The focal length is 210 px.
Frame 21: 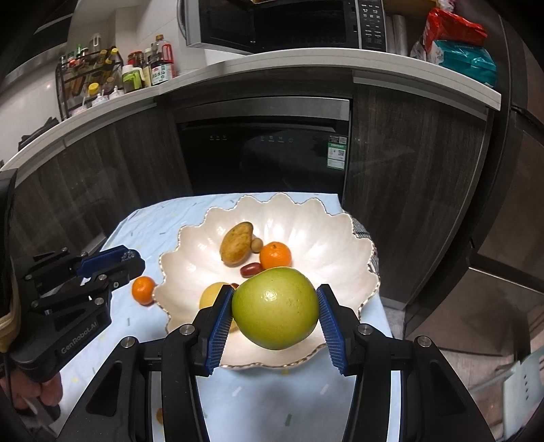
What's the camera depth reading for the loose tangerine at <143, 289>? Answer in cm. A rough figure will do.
26
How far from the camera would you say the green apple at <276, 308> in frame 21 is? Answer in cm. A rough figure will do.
9
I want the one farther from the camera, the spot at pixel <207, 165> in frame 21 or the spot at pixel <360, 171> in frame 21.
spot at pixel <207, 165> in frame 21
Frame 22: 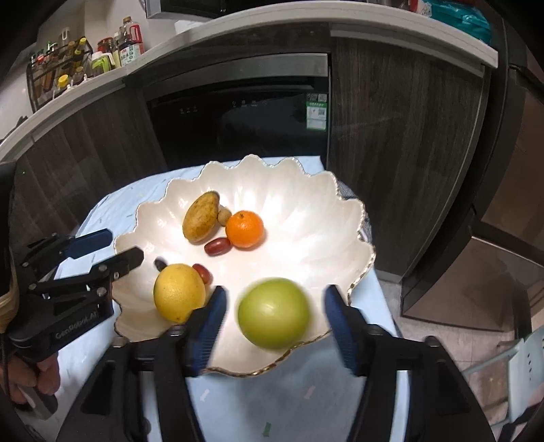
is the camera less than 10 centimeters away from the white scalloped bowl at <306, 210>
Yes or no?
No.
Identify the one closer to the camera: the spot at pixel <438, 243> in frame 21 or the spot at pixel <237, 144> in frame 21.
spot at pixel <438, 243> in frame 21
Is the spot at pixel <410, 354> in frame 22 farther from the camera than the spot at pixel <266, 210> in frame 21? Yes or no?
No.
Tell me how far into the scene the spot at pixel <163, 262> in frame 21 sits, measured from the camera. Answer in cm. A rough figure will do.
26
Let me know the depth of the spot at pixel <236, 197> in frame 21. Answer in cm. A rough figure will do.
49
